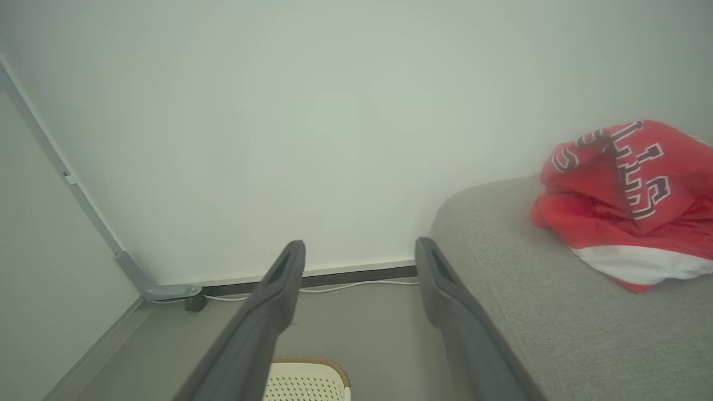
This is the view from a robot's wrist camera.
[request] The point at (394, 151) is how far from the camera?
Options: 1.12m | 1.82m | 0.69m
[reply] 0.69m
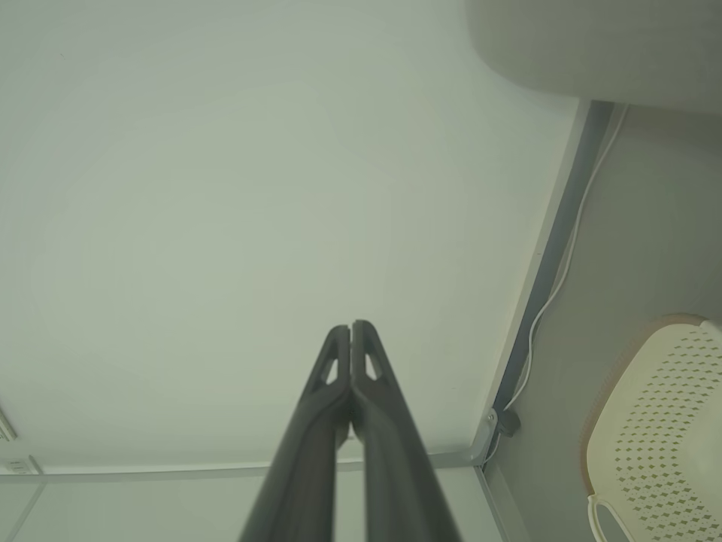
[request] The point at (139, 459) is how far from the camera?
Options: 0.22m | 0.94m | 0.45m
[reply] 0.94m
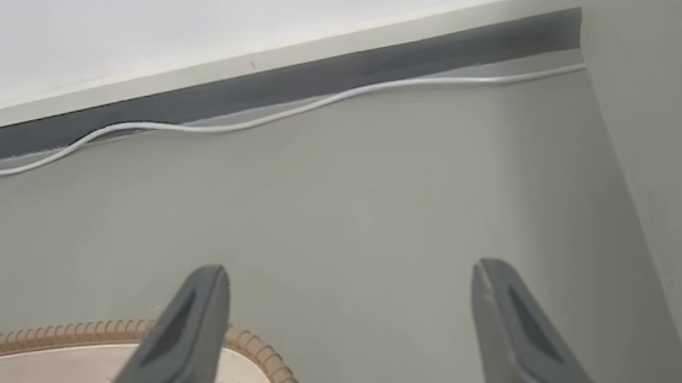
[request] The point at (349, 325) is how far from the camera?
Options: 0.78m | 0.48m
[reply] 0.48m
